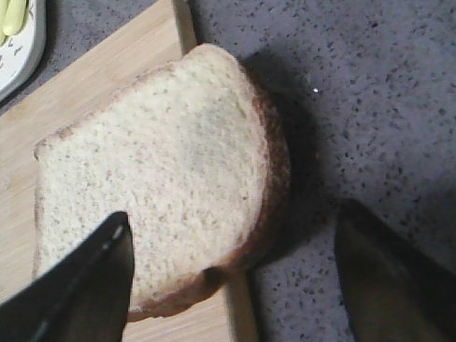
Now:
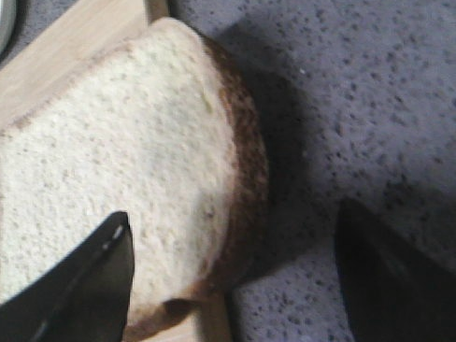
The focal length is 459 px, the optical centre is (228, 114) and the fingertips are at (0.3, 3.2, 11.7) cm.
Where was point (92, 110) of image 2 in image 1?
[135, 119]
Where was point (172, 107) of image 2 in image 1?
[210, 114]
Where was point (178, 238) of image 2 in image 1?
[215, 218]
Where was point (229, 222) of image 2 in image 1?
[262, 201]
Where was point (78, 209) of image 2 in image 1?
[122, 202]
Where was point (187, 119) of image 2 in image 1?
[224, 123]
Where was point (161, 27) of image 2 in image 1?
[200, 51]
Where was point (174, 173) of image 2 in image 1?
[213, 166]
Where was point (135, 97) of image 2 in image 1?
[176, 107]
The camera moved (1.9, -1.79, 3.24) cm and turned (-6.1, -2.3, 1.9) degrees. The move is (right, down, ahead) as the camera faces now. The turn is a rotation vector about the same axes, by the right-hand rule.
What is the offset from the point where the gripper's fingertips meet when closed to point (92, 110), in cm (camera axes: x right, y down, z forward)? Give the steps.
In image 1: (135, 119)
Lens distortion: small
Without the rotation = (135, 119) rotated by (6.1, 2.3, -1.9) degrees = (153, 73)
Parallax in x = 153 − 92 = 61 px
Pixels from centre = 153 − 228 = -75 px
Depth = (focal length × move right − pixels from centre × move ahead) ÷ parallax = (459 × 1.9 − (-75) × 3.24) ÷ 61 = (872.1 − (-243)) ÷ 61 = 1115.1 ÷ 61 = 18.3 cm
Right of the camera = (x − centre x) × depth ÷ focal length = (92 − 228) × 18.3 ÷ 459 = -5.4 cm
Down from the camera = (y − centre y) × depth ÷ focal length = (110 − 114) × 18.3 ÷ 459 = -0.2 cm
From the fingertips = (right, down, depth) − fingertips = (-5.4, -0.2, 18.3) − (0.3, 3.2, 11.7) = (-5.7, -3.4, 6.6) cm
Would the fingertips close on that exact spot? no
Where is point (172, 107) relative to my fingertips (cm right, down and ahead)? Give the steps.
In image 1: (210, 114)
Lens distortion: small
Without the rotation = (210, 114) rotated by (6.1, 2.3, -1.9) degrees = (228, 65)
Parallax in x = 228 − 172 = 56 px
Pixels from centre = 228 − 228 = 0 px
Depth = (focal length × move right − pixels from centre × move ahead) ÷ parallax = (459 × 1.9 − 0 × 3.24) ÷ 56 = (872.1 − 0) ÷ 56 = 872.1 ÷ 56 = 15.6 cm
Right of the camera = (x − centre x) × depth ÷ focal length = (172 − 228) × 15.6 ÷ 459 = -1.9 cm
Down from the camera = (y − centre y) × depth ÷ focal length = (107 − 114) × 15.6 ÷ 459 = -0.2 cm
From the fingertips = (right, down, depth) − fingertips = (-1.9, -0.2, 15.6) − (0.3, 3.2, 11.7) = (-2.2, -3.4, 3.9) cm
Would the fingertips close on that exact spot? no
